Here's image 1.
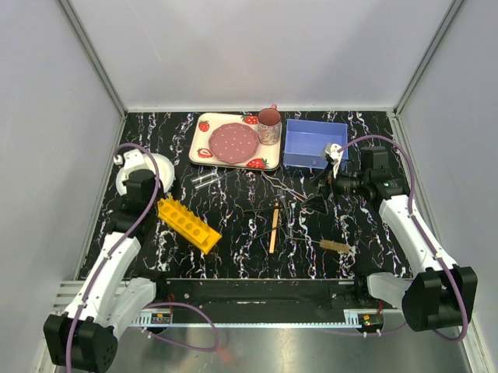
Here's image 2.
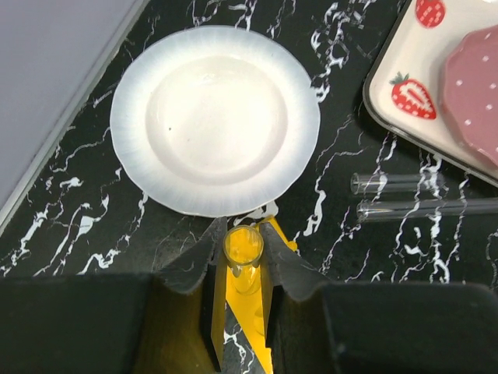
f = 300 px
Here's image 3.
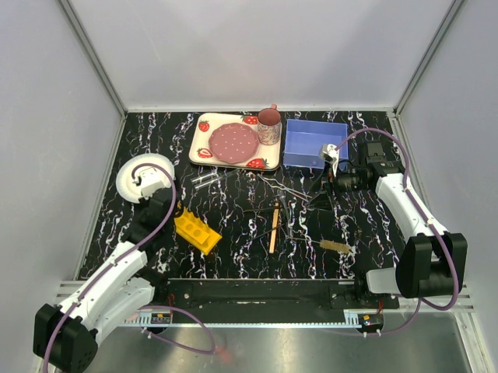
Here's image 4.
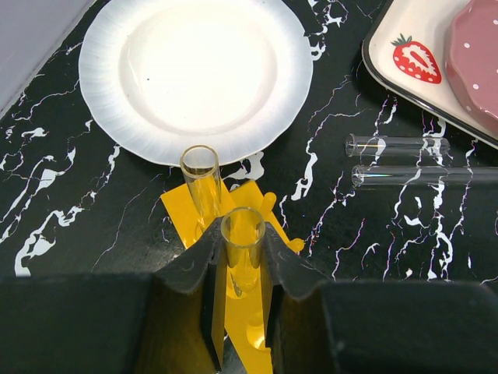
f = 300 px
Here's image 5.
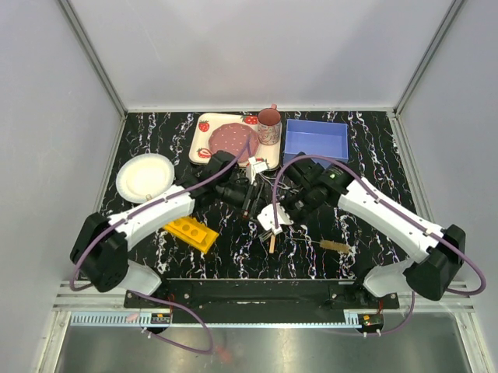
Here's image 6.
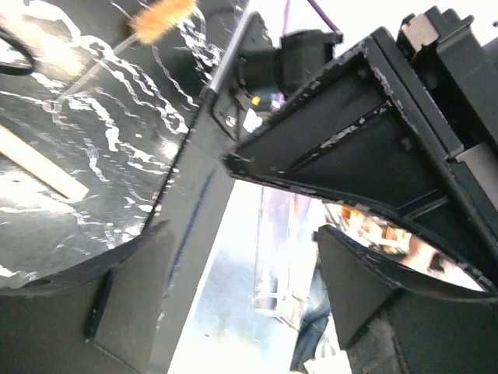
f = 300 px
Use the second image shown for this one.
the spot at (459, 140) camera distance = 33.6 cm
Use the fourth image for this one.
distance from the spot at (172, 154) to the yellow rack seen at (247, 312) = 13.8 cm
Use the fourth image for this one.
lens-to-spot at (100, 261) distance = 25.8 cm
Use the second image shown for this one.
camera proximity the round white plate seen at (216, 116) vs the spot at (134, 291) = the spot at (134, 291)
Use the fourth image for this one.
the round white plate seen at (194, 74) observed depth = 30.1 cm
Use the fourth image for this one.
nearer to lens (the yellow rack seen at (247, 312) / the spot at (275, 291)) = the spot at (275, 291)
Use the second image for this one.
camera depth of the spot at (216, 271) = 8.8 cm
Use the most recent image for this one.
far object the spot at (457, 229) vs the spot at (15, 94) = the spot at (15, 94)
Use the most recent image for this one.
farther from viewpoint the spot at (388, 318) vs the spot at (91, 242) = the spot at (91, 242)
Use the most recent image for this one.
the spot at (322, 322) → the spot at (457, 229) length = 94.3 cm
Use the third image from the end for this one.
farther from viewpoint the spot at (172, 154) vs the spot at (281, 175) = the spot at (281, 175)
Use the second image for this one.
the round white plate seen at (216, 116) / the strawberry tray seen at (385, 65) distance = 21.4 cm
